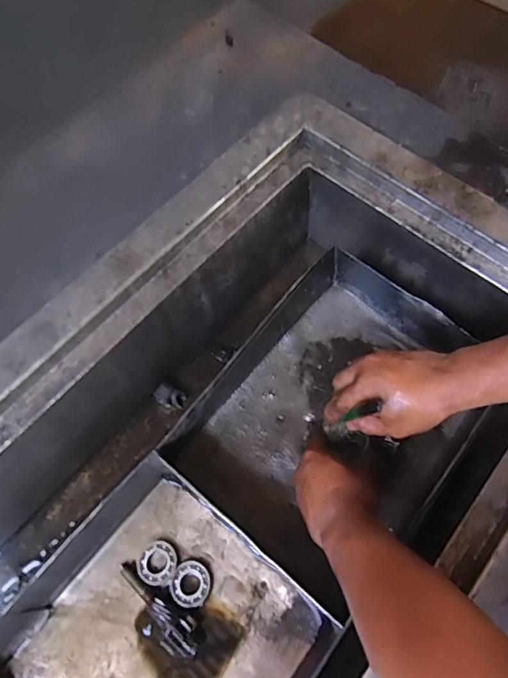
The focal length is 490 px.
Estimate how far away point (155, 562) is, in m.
0.581
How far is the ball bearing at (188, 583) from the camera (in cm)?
57.3
